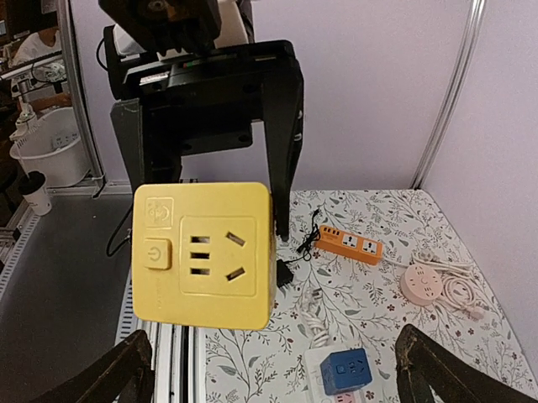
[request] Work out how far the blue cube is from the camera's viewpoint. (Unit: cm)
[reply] 35.7 centimetres.
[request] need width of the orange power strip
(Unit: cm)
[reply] 5.3 centimetres.
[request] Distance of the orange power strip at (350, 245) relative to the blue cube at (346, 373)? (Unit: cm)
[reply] 32.0 centimetres.
